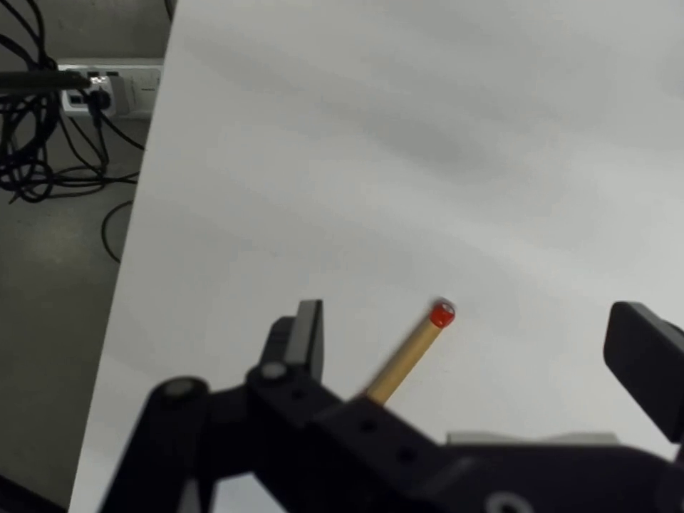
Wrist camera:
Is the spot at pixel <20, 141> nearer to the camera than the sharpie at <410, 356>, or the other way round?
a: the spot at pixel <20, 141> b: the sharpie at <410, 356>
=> b
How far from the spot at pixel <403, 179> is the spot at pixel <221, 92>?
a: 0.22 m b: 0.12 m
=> b
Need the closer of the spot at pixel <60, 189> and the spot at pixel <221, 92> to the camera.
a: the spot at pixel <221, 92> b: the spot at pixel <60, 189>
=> a
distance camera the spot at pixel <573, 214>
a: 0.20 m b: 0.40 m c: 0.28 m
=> c
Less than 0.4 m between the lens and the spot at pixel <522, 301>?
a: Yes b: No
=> a
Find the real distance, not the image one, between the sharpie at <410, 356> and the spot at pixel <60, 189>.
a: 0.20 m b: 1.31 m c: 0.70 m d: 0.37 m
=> b
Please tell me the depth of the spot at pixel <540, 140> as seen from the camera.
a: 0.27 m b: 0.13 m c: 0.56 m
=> a
